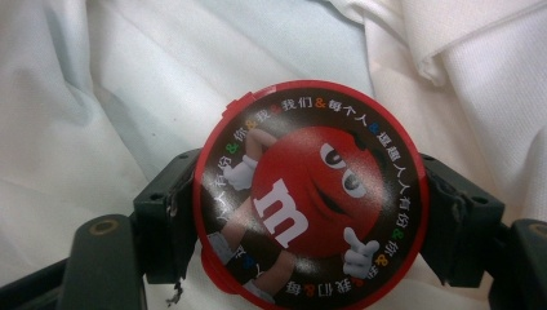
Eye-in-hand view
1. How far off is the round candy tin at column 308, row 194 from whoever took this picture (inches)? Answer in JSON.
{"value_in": 3.2}
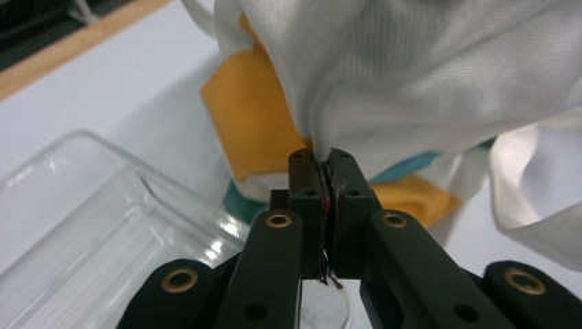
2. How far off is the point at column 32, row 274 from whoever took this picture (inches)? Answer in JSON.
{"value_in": 7.2}
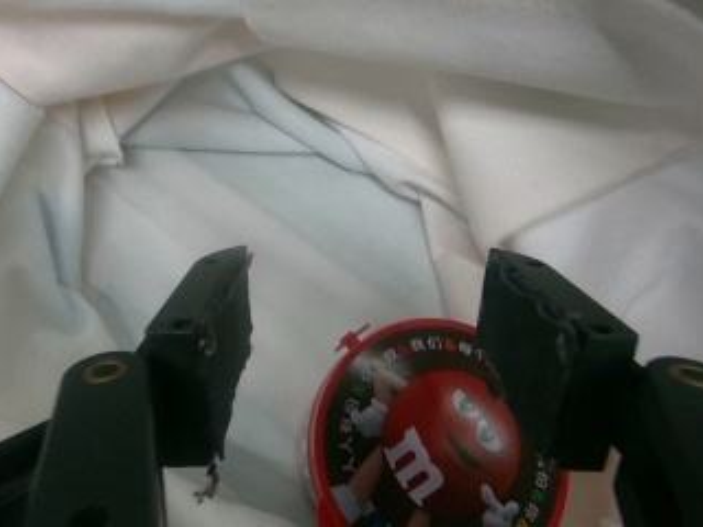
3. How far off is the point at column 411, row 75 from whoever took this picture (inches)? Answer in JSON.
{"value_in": 7.9}
